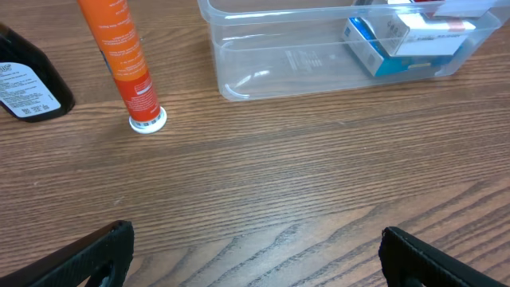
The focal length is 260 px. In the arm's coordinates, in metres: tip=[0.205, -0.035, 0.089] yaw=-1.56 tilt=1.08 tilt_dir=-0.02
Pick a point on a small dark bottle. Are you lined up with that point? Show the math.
Small dark bottle: at (36, 95)
Going straight down, the gripper lands at: (244, 278)
Error right in the image ≈ -0.188 m
Error up in the image ≈ 0.134 m
Image right, in the arm's axes = (cos(yaw), sin(yaw)) = (cos(-1.56), sin(-1.56)) = (0.011, -1.000)
Image up, in the arm's axes = (-sin(yaw), cos(yaw)) = (1.000, 0.011)
Move = error right × image right + error up × image up = -0.188 × (0.011, -1.000) + 0.134 × (1.000, 0.011) = (0.132, 0.189) m
New position = tip + move = (0.205, -0.035) + (0.132, 0.189) = (0.337, 0.154) m
Distance to move = √(0.132² + 0.189²) = 0.231 m
Lined up (within 0.02 m)? 0.231 ≥ 0.02, so no
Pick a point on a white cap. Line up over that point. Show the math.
White cap: at (149, 127)
Going straight down, the gripper lands at: (244, 278)
Error right in the image ≈ -0.092 m
Error up in the image ≈ 0.122 m
Image right, in the arm's axes = (cos(yaw), sin(yaw)) = (cos(-1.56), sin(-1.56)) = (0.011, -1.000)
Image up, in the arm's axes = (-sin(yaw), cos(yaw)) = (1.000, 0.011)
Move = error right × image right + error up × image up = -0.092 × (0.011, -1.000) + 0.122 × (1.000, 0.011) = (0.121, 0.093) m
New position = tip + move = (0.205, -0.035) + (0.121, 0.093) = (0.326, 0.058) m
Distance to move = √(0.121² + 0.093²) = 0.153 m
Lined up before the move (within 0.02 m)? 0.153 ≥ 0.02, so no
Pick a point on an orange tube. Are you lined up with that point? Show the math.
Orange tube: at (107, 13)
Going straight down, the gripper lands at: (244, 278)
Error right in the image ≈ -0.091 m
Error up in the image ≈ 0.126 m
Image right, in the arm's axes = (cos(yaw), sin(yaw)) = (cos(-1.56), sin(-1.56)) = (0.011, -1.000)
Image up, in the arm's axes = (-sin(yaw), cos(yaw)) = (1.000, 0.011)
Move = error right × image right + error up × image up = -0.091 × (0.011, -1.000) + 0.126 × (1.000, 0.011) = (0.125, 0.092) m
New position = tip + move = (0.205, -0.035) + (0.125, 0.092) = (0.330, 0.057) m
Distance to move = √(0.125² + 0.092²) = 0.155 m
Lined up (within 0.02 m)? 0.155 ≥ 0.02, so no
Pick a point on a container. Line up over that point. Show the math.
Container: at (284, 55)
Going straight down, the gripper lands at: (244, 278)
Error right in the image ≈ 0.028 m
Error up in the image ≈ 0.170 m
Image right, in the arm's axes = (cos(yaw), sin(yaw)) = (cos(-1.56), sin(-1.56)) = (0.011, -1.000)
Image up, in the arm's axes = (-sin(yaw), cos(yaw)) = (1.000, 0.011)
Move = error right × image right + error up × image up = 0.028 × (0.011, -1.000) + 0.170 × (1.000, 0.011) = (0.170, -0.026) m
New position = tip + move = (0.205, -0.035) + (0.170, -0.026) = (0.375, -0.061) m
Distance to move = √(0.170² + (-0.026)²) = 0.172 m
Lined up before the move (within 0.02 m)? 0.172 ≥ 0.02, so no
